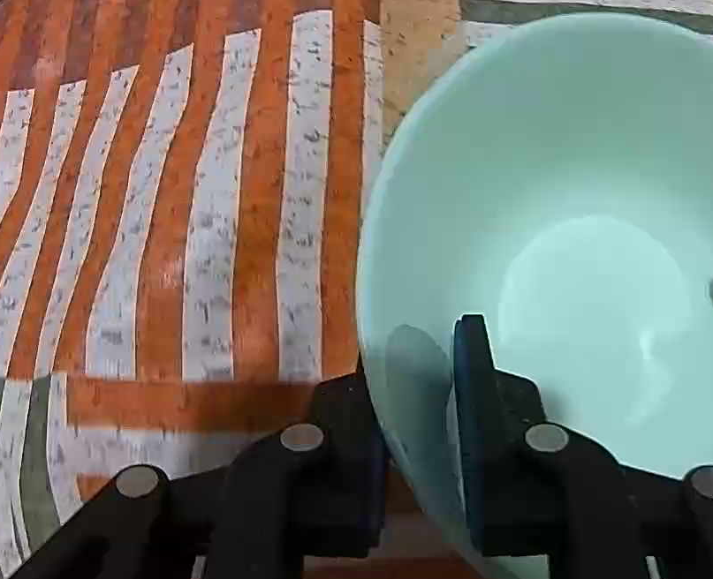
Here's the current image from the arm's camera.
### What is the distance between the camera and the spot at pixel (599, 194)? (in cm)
14.0 cm.

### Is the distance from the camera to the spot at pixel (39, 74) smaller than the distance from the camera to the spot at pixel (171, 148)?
No.

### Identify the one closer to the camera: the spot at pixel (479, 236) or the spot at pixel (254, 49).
The spot at pixel (479, 236).

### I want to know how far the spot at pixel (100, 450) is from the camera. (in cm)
11.2 cm.

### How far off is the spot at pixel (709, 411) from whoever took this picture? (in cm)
13.2 cm.

